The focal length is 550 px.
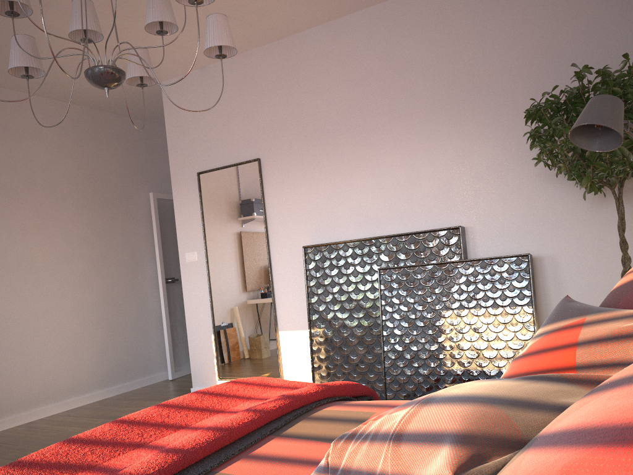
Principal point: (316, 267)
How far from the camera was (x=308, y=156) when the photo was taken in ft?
14.2

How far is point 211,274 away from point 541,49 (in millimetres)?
3087

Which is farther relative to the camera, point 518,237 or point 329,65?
point 329,65

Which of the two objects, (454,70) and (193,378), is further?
(193,378)

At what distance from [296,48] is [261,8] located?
535mm

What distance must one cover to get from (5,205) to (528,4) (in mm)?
4356

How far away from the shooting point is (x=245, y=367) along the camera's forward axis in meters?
4.71

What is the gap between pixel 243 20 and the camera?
3989 mm

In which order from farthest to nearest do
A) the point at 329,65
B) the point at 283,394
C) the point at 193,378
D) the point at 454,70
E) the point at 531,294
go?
the point at 193,378 > the point at 329,65 > the point at 454,70 > the point at 531,294 > the point at 283,394

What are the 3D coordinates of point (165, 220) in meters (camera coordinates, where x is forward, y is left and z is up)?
(6.16, 1.70, 0.53)

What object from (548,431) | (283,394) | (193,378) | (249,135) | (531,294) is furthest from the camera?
(193,378)

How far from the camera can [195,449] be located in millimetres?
1469

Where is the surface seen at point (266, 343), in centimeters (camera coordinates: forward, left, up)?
(459, 42, -64)

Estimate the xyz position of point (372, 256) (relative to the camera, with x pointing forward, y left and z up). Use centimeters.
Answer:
(399, -41, 8)

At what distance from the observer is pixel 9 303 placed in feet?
15.3

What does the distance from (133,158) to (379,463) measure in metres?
5.71

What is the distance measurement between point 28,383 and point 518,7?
4.80 m

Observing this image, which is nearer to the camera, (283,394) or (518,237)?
(283,394)

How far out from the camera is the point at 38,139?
16.5 ft

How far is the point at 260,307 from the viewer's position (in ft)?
15.1

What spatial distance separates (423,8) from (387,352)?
2.39m

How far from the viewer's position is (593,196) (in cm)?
333

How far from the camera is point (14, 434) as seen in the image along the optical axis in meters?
4.33
